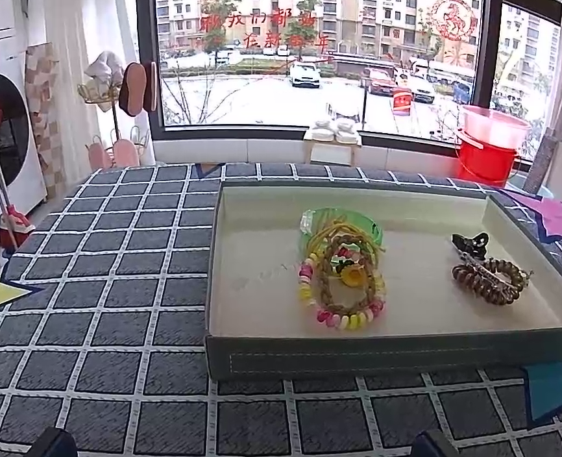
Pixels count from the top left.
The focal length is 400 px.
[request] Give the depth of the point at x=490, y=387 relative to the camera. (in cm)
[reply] 21.6 cm
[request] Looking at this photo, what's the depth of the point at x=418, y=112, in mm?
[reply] 2065 mm
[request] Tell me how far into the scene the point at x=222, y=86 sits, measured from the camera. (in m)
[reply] 2.044 m
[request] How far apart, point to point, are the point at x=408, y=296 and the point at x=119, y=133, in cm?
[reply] 182.1 cm
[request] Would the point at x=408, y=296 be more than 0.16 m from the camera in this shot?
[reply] yep
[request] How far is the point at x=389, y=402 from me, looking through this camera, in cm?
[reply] 20.6 cm
